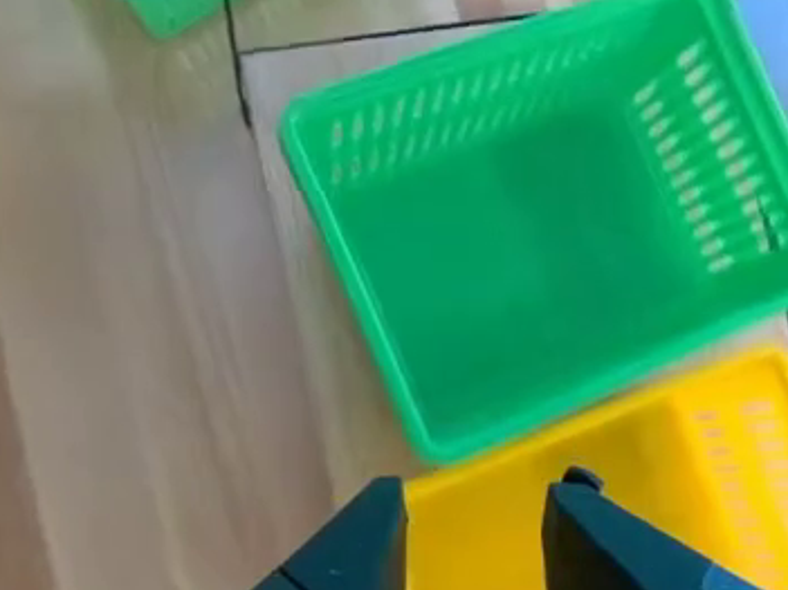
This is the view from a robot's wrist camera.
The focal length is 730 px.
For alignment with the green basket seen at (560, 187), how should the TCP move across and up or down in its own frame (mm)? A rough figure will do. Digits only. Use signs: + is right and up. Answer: (+53, +25)
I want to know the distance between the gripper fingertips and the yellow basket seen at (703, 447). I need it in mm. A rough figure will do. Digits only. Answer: 205
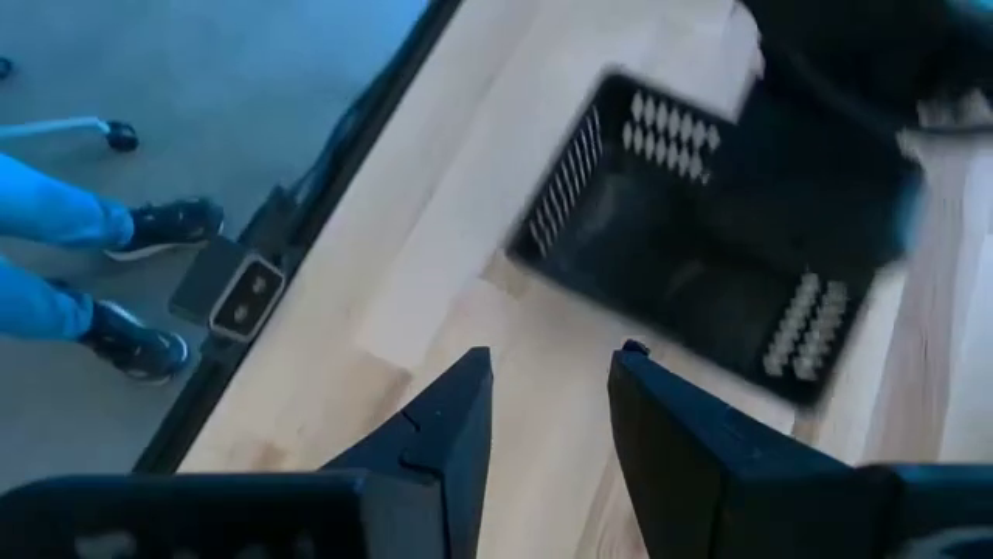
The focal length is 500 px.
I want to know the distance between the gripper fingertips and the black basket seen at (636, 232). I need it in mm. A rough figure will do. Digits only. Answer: 235
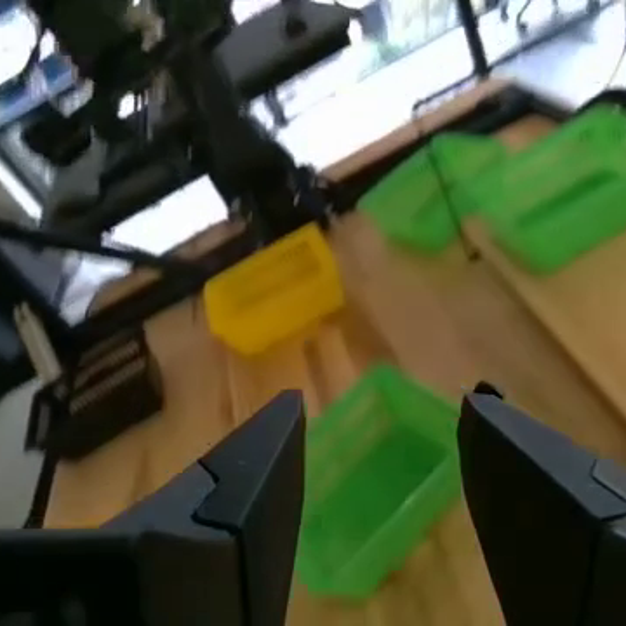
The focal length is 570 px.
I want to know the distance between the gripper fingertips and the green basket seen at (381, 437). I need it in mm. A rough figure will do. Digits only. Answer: 367
